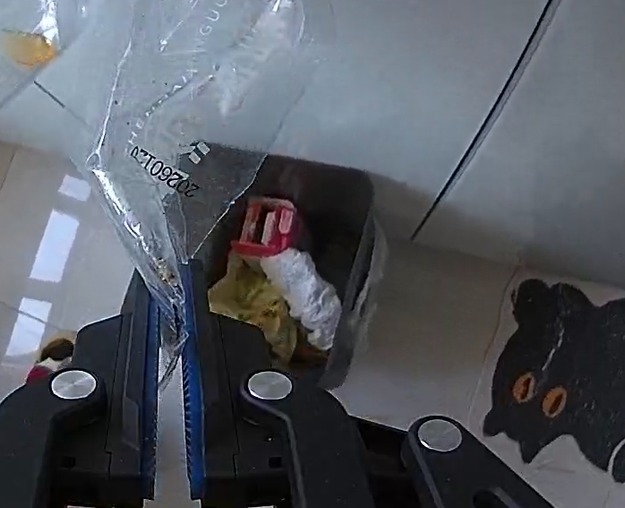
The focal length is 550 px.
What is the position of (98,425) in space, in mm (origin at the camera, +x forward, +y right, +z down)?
(74, -30, 26)

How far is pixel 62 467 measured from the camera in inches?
2.62

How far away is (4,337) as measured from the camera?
85.8 cm

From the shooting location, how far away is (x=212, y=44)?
10.5 cm

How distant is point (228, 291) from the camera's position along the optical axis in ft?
2.049

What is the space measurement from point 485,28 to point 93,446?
0.224 metres

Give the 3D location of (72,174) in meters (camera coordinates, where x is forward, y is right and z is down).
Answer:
(0.889, -0.418, -0.134)

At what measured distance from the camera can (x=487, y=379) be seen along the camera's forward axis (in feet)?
2.625

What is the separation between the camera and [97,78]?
0.405 m

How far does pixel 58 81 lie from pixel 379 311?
0.564 meters

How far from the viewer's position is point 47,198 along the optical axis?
0.887m

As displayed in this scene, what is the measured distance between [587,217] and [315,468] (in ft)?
1.534

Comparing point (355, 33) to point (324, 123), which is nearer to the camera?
point (355, 33)

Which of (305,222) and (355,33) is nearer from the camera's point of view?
(355,33)

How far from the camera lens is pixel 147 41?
0.330 ft

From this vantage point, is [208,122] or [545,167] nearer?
[208,122]

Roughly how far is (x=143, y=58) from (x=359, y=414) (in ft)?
2.519
